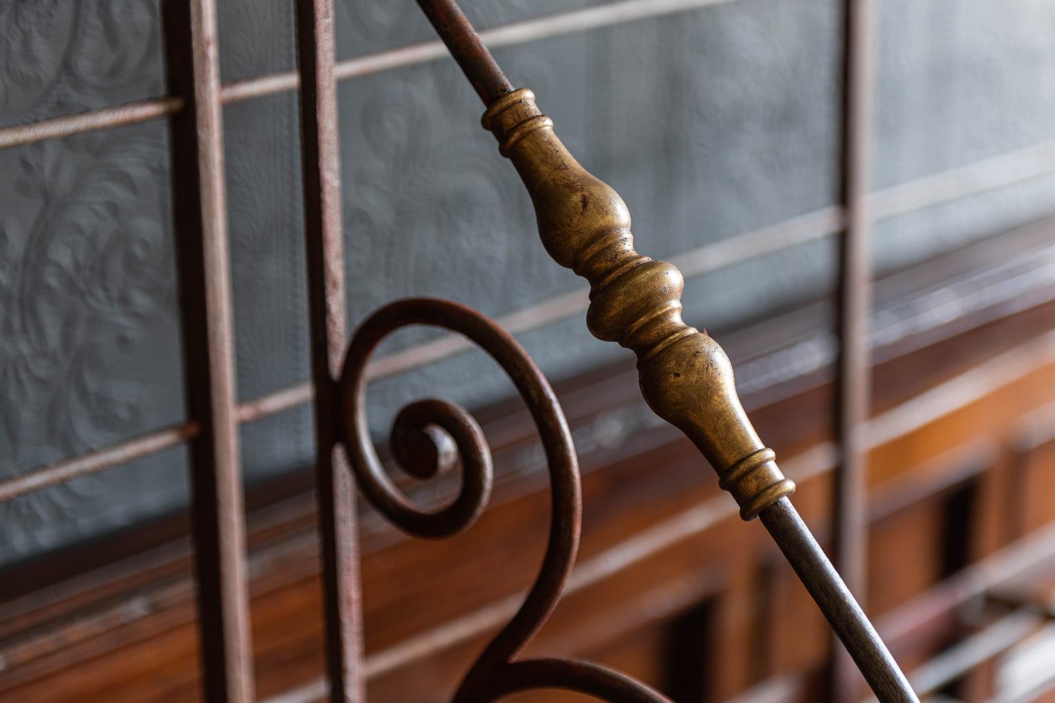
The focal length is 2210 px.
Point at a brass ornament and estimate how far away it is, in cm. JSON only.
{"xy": [638, 305], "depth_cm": 52.2}
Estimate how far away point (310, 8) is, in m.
0.60
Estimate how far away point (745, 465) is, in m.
0.52
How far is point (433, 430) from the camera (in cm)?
59.2
